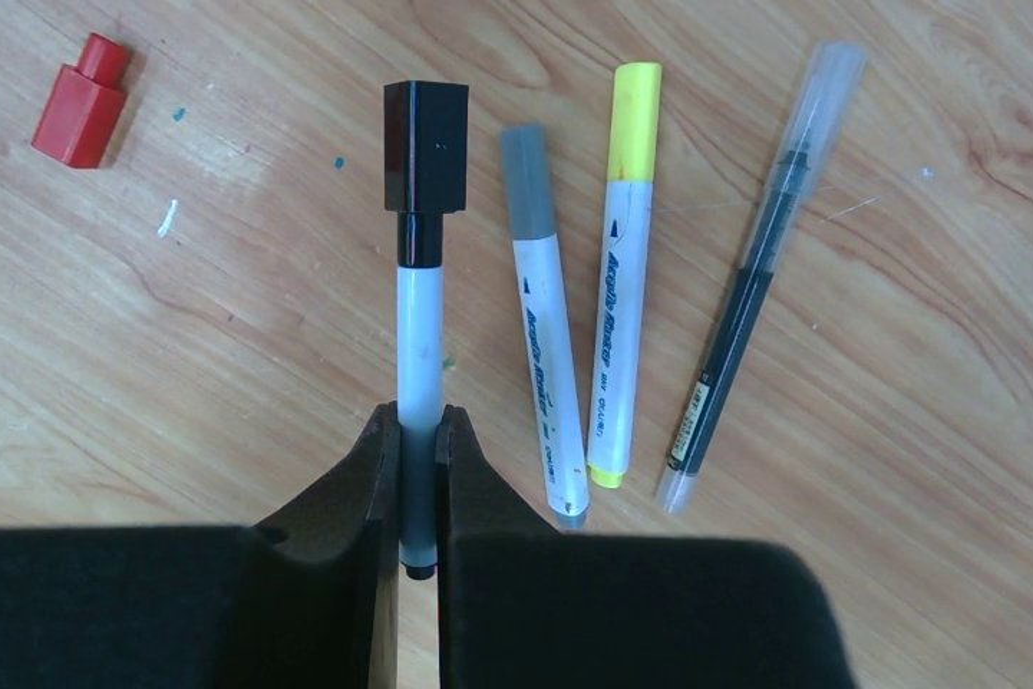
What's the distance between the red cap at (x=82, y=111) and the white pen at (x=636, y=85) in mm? roughly 144 mm
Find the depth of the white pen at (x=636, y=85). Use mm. roughly 162 mm
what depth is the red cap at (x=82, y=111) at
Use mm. roughly 158 mm
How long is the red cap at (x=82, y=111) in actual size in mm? roughly 34 mm
